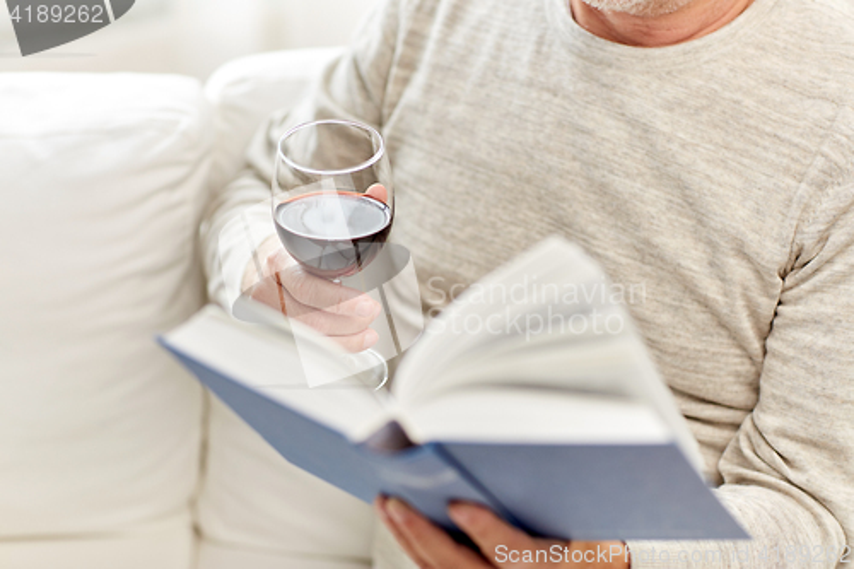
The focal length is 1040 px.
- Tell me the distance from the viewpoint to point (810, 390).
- 80.7 cm
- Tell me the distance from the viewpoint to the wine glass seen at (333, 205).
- 70.9 cm
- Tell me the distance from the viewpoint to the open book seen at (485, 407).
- 52.3 cm
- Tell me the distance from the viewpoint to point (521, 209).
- 93.5 cm
